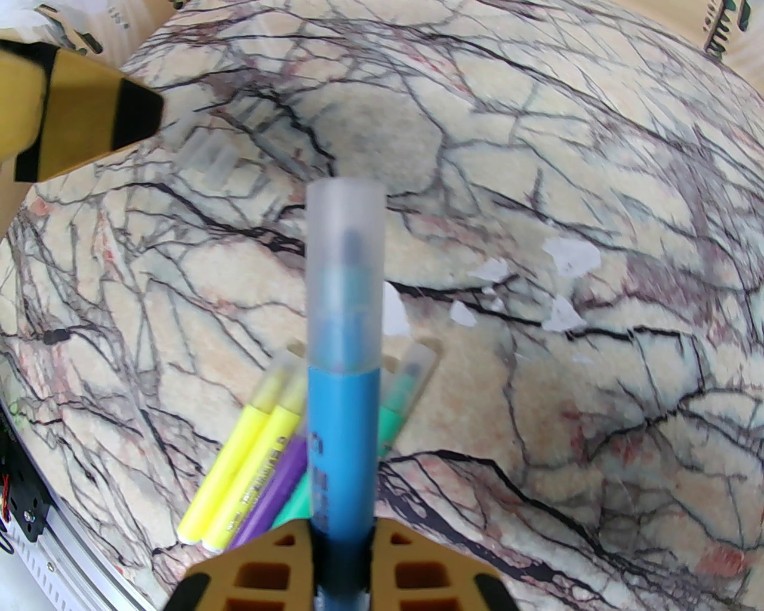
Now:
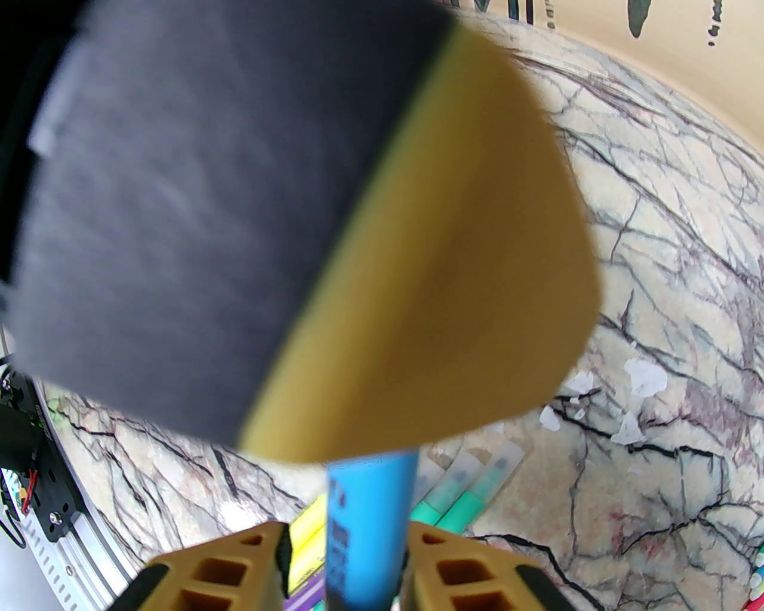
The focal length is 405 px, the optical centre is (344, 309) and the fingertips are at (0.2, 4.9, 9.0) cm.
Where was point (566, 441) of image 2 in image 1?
[487, 336]
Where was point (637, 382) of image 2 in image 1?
[563, 262]
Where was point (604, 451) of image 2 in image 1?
[537, 341]
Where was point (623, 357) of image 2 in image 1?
[539, 237]
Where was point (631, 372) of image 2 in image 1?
[552, 252]
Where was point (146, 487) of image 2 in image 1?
[93, 463]
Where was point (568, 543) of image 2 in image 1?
[516, 453]
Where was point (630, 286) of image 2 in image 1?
[535, 165]
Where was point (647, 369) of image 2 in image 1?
[573, 247]
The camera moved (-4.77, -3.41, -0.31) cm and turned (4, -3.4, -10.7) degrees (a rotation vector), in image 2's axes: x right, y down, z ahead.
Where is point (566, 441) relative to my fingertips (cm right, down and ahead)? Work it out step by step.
Match in image 1: (487, 336)
Lens distortion: too large to triangulate
Depth ≈ 19.3 cm
Right of the camera ≈ 12.7 cm
Down from the camera ≈ 7.6 cm
Offset = (right, down, depth) - fingertips = (12.7, 7.6, 19.3) - (0.2, 4.9, 9.0) = (12.5, 2.7, 10.3) cm
Would closing now pinch that exact spot? no
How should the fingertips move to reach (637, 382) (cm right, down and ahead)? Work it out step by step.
Match in image 1: (563, 262)
Lens distortion: too large to triangulate
Depth ≈ 19.2 cm
Right of the camera ≈ 18.1 cm
Down from the camera ≈ 4.5 cm
Offset = (right, down, depth) - fingertips = (18.1, 4.5, 19.2) - (0.2, 4.9, 9.0) = (17.9, -0.4, 10.2) cm
Would closing now pinch that exact spot? no
